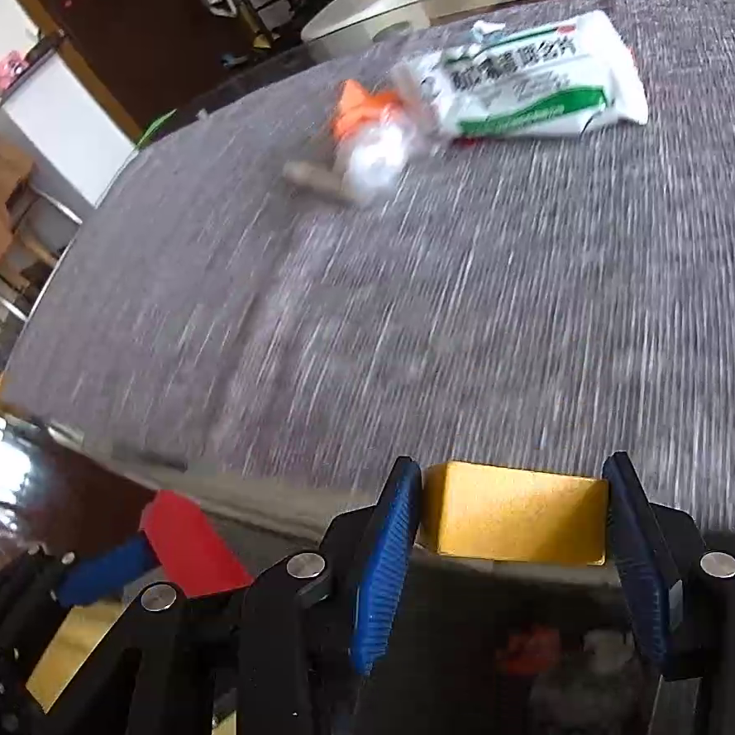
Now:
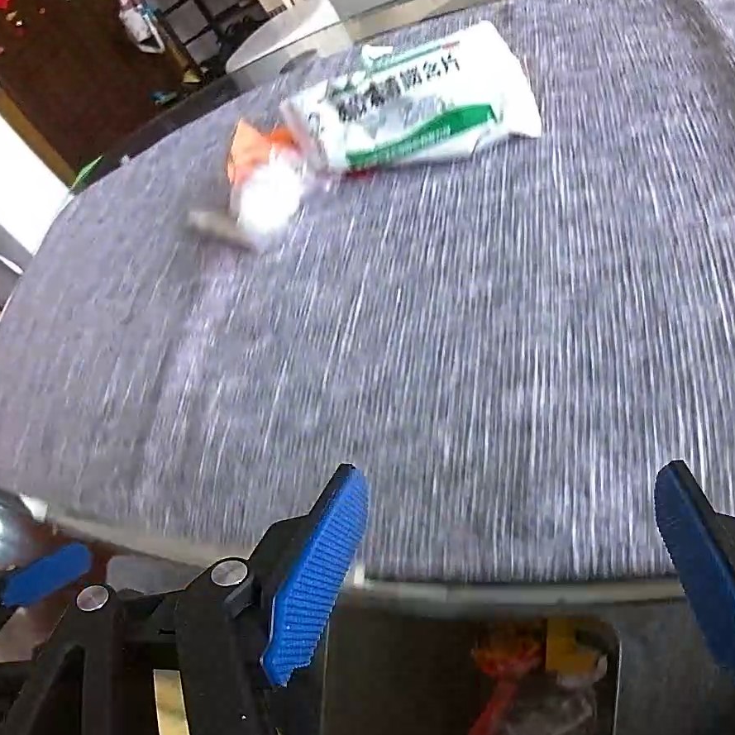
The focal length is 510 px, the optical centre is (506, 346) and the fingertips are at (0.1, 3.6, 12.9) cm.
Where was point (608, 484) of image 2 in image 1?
[710, 445]
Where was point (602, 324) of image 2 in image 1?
[707, 301]
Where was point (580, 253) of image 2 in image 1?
[688, 235]
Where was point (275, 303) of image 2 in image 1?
[379, 256]
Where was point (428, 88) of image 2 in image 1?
[544, 67]
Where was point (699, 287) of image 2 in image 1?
out of view
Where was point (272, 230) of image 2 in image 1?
[378, 187]
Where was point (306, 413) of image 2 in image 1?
[411, 362]
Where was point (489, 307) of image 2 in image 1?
[601, 276]
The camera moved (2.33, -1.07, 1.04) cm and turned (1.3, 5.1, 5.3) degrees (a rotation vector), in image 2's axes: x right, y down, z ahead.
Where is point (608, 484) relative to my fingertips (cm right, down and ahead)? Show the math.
Same point in image 1: (710, 445)
Lens distortion: too large to triangulate
Depth ≈ 14.2 cm
Right of the camera ≈ 3.0 cm
Down from the camera ≈ 4.0 cm
From the fingertips = (right, down, depth) - fingertips = (3.0, 4.0, 14.2) - (0.1, 3.6, 12.9) = (2.9, 0.4, 1.3) cm
If I closed now, would that point be between the fingertips? maybe
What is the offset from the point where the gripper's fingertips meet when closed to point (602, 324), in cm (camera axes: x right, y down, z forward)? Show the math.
Same point in image 1: (707, 301)
Lens distortion: too large to triangulate
Depth ≈ 17.1 cm
Right of the camera = (x - centre x) * depth / focal length = (602 - 506) * 17.1 / 510 = 3.2 cm
Down from the camera = (y - centre y) * depth / focal length = (324 - 346) * 17.1 / 510 = -0.7 cm
From the fingertips = (right, down, depth) - fingertips = (3.2, -0.7, 17.1) - (0.1, 3.6, 12.9) = (3.1, -4.3, 4.2) cm
If I closed now, would that point be between the fingertips? no
